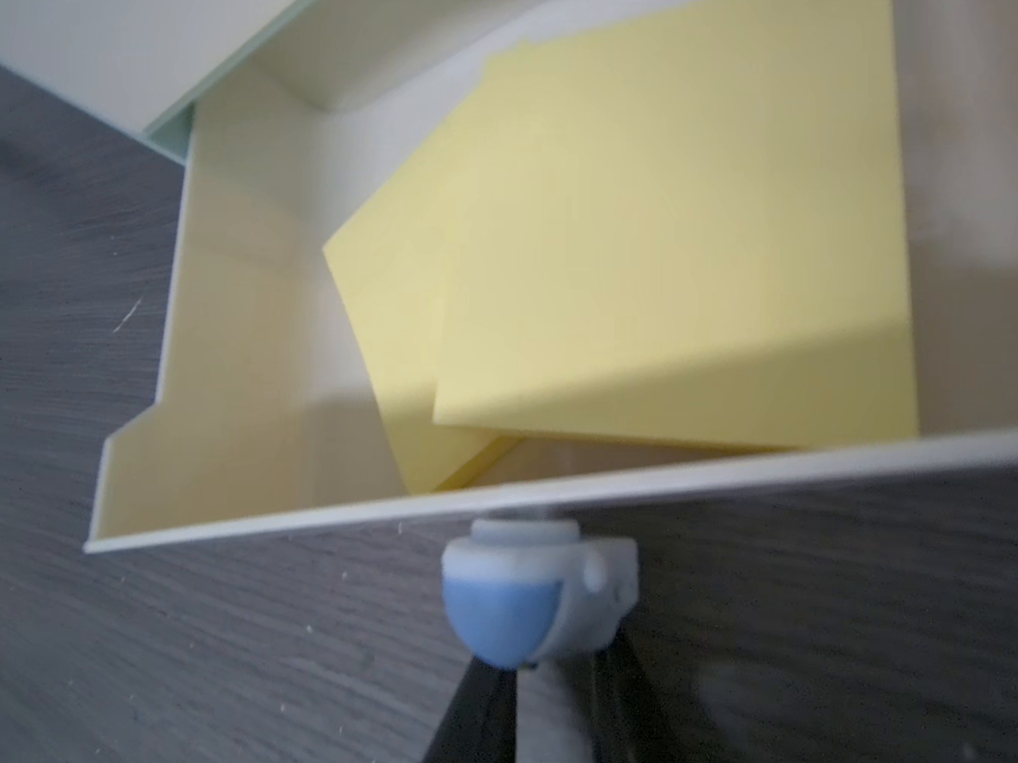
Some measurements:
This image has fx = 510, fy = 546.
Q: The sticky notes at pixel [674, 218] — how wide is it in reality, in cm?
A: Roughly 6.9cm.
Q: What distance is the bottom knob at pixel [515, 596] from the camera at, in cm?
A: Roughly 6.7cm.
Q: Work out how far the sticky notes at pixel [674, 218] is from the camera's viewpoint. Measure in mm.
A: Roughly 82mm.
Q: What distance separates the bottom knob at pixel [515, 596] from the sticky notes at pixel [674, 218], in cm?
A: Roughly 5.8cm.
